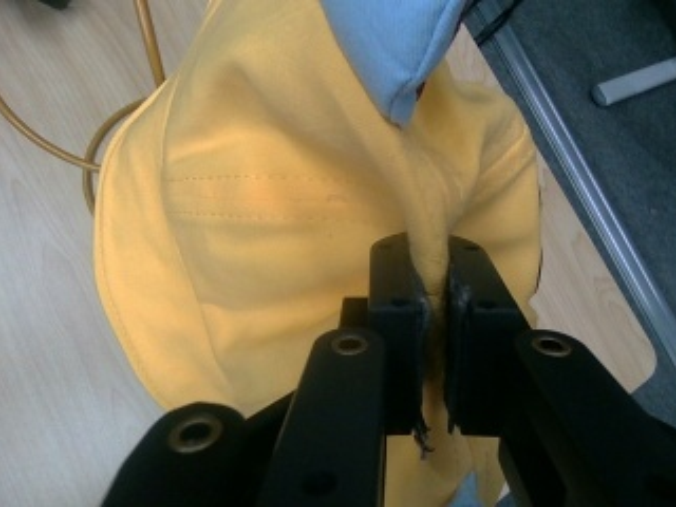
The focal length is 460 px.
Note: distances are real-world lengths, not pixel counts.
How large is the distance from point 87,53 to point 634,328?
60.3 cm

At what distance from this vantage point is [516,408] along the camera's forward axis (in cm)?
7.3

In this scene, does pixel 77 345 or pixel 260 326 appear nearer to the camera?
pixel 260 326

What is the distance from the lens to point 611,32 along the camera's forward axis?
137.7cm

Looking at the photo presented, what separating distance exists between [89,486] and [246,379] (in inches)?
10.95

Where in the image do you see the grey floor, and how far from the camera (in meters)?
[668, 159], 1.302 meters

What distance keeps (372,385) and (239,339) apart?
98 mm

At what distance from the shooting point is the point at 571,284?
46.6 cm

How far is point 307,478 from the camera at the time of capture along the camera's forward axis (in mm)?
49

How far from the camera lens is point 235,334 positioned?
15.4cm

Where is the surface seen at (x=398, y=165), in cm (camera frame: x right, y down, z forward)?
(1.3, -1.8, 9.5)

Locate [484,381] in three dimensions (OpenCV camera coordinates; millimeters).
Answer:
(26, 22, 79)

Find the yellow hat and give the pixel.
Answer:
[279,201]

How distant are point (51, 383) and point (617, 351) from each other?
20.39 inches

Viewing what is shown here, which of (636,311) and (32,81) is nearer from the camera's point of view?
(32,81)

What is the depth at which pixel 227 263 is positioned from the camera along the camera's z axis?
0.15m

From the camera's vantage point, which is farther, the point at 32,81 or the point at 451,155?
the point at 32,81

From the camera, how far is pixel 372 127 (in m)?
0.10

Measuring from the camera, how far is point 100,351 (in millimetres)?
374
